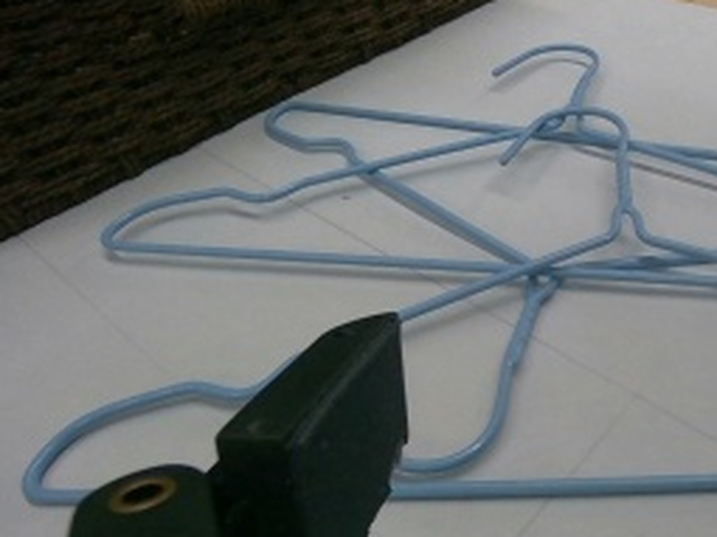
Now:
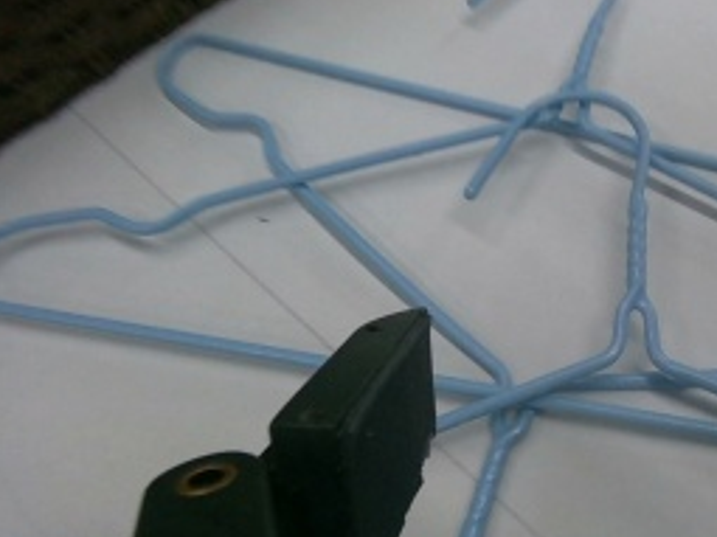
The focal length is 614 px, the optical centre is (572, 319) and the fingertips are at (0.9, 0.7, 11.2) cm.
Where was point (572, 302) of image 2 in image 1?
[578, 226]
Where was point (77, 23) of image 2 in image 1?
[216, 88]
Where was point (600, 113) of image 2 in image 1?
[592, 122]
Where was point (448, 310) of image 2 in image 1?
[487, 235]
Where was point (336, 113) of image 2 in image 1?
[397, 139]
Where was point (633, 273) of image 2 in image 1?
[621, 192]
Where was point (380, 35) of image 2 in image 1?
[429, 98]
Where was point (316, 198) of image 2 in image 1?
[385, 180]
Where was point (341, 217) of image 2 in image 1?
[404, 191]
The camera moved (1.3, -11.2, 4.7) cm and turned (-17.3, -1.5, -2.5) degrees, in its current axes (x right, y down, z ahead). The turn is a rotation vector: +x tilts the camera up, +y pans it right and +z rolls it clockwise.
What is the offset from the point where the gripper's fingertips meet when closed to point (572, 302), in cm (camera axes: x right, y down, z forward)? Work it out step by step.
Same point in image 1: (578, 226)
Lens distortion: small
Without the rotation = (578, 226) rotated by (17.3, 1.5, 2.5) degrees = (604, 21)
Parallax in y = 21 - 302 = -281 px
Pixels from centre = 21 - 319 = -298 px
Depth = (focal length * move down - pixels from centre * move ahead) / parallax = (614 * (-11.2) - (-298) * 4.7) / (-281) = (-6876.8 - (-1400.6)) / (-281) = -5476.2 / (-281) = 19.5 cm
Right of the camera = (x - centre x) * depth / focal length = (572 - 572) * 19.5 / 614 = 0.0 cm
Down from the camera = (y - centre y) * depth / focal length = (302 - 319) * 19.5 / 614 = -0.5 cm
From the fingertips = (right, down, depth) - fingertips = (0.0, -0.5, 19.5) - (0.9, 0.7, 11.2) = (-0.9, -1.2, 8.3) cm
Would closing now pinch that exact spot? no
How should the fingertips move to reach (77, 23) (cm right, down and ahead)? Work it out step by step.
Same point in image 1: (216, 88)
Lens distortion: small
Without the rotation = (216, 88) rotated by (17.3, 1.5, 2.5) degrees = (189, -172)
Parallax in y = -172 - 23 = -195 px
Pixels from centre = -172 - 319 = -491 px
Depth = (focal length * move down - pixels from centre * move ahead) / parallax = (614 * (-11.2) - (-491) * 4.7) / (-195) = (-6876.8 - (-2307.7)) / (-195) = -4569.1 / (-195) = 23.4 cm
Right of the camera: about -19.1 cm
Down from the camera: about -11.4 cm
From the fingertips = (right, down, depth) - fingertips = (-19.1, -11.4, 23.4) - (0.9, 0.7, 11.2) = (-20.0, -12.1, 12.2) cm
Would closing now pinch that exact spot? no
